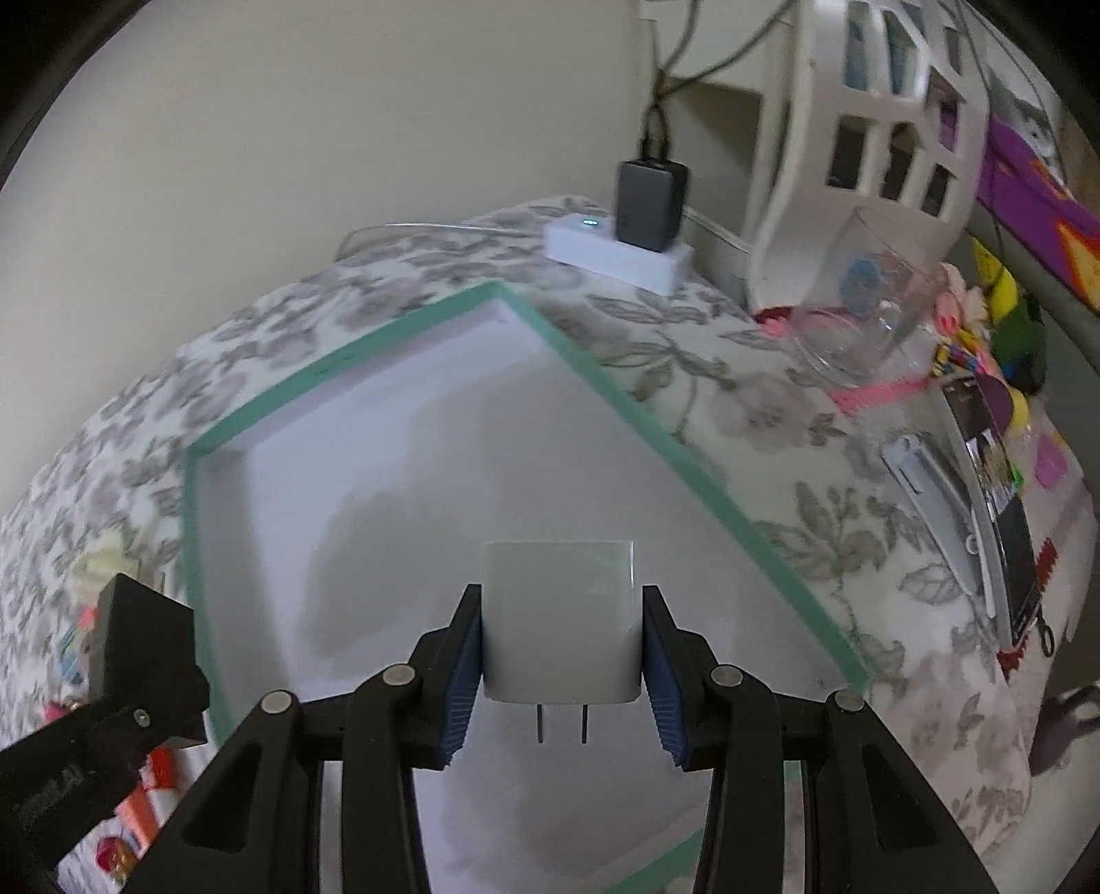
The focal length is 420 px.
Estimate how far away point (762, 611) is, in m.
0.158
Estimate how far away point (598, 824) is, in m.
0.118
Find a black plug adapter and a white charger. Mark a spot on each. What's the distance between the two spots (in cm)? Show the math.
Black plug adapter: at (651, 184), depth ≈ 22.7 cm
White charger: at (559, 606), depth ≈ 9.9 cm
Gap in the image plane ≈ 23.9 cm
Depth gap = 22.7 - 9.9 = 12.8 cm
Distance = √(gap in the image plane² + depth gap²) = √(23.9² + 12.8²) = 27.1 cm
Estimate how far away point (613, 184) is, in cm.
44.0
